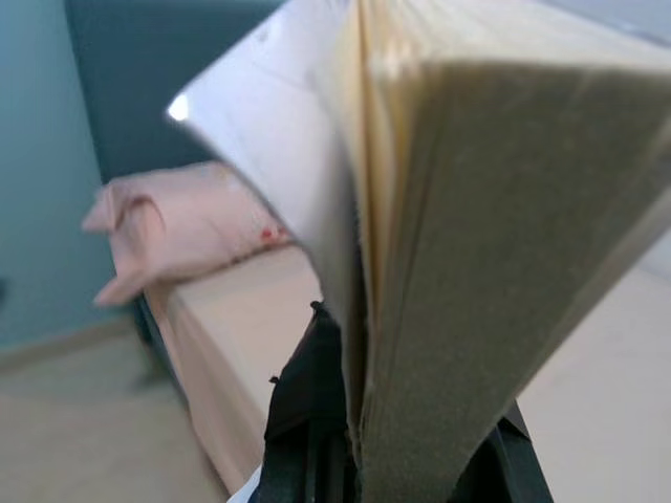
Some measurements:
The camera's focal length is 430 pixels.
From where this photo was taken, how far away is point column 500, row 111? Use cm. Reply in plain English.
From the lens, point column 500, row 111 is about 4.5 centimeters away.
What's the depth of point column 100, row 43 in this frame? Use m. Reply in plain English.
The depth of point column 100, row 43 is 0.856 meters.
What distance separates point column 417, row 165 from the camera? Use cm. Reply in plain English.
The depth of point column 417, row 165 is 4.7 centimeters.
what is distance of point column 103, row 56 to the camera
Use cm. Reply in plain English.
Point column 103, row 56 appears at a camera distance of 86.8 centimeters.
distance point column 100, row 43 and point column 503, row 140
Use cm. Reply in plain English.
The real-world distance between point column 100, row 43 and point column 503, row 140 is approximately 102.5 centimeters.
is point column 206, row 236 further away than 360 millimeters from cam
yes
